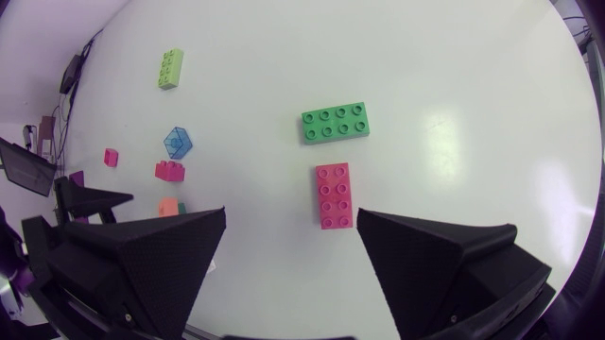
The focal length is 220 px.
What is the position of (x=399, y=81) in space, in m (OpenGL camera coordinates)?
(0.112, 0.083, -0.201)

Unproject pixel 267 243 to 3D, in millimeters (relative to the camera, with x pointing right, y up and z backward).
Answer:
(-32, -98, -237)

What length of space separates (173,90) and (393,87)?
12.24 inches

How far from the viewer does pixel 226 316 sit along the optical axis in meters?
0.253

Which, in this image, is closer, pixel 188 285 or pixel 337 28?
pixel 188 285

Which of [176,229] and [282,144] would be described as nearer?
[176,229]

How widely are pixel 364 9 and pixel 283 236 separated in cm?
29.2

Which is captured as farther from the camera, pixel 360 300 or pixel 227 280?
pixel 227 280

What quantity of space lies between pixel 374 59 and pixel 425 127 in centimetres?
9.2

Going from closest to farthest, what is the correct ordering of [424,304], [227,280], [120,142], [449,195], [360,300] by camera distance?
[424,304]
[449,195]
[360,300]
[227,280]
[120,142]

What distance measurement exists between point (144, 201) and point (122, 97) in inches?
9.43

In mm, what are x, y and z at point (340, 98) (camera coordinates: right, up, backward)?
(49, 64, -219)

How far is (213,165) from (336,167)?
0.507ft

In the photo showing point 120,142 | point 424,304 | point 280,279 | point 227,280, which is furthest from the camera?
point 120,142

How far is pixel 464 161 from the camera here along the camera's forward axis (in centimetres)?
17.8

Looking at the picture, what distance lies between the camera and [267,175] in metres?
0.239

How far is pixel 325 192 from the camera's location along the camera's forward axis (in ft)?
0.659

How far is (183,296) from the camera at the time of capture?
0.204ft

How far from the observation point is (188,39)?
0.948ft

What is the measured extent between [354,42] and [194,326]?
0.513 metres

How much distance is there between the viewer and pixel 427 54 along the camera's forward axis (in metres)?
0.191

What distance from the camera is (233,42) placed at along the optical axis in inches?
10.27

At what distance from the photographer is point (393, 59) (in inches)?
7.98
